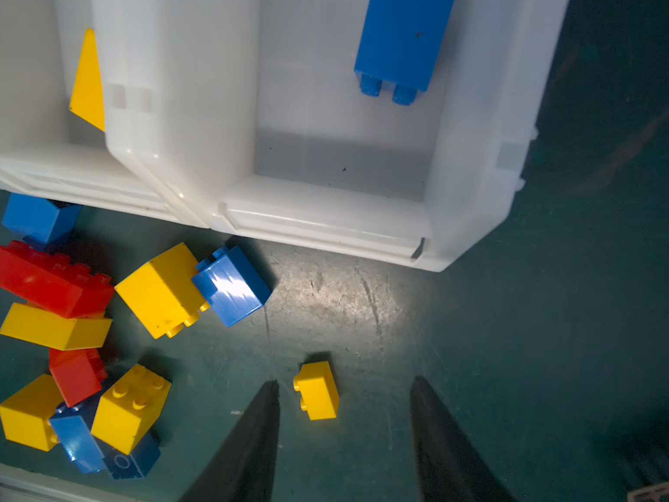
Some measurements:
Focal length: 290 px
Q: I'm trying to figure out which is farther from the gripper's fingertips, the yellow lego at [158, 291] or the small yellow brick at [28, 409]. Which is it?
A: small yellow brick
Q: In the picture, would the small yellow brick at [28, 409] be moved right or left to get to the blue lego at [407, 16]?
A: right
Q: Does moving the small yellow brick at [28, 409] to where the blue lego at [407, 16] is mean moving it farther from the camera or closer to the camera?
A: closer
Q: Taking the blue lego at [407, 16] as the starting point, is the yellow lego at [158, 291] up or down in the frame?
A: down
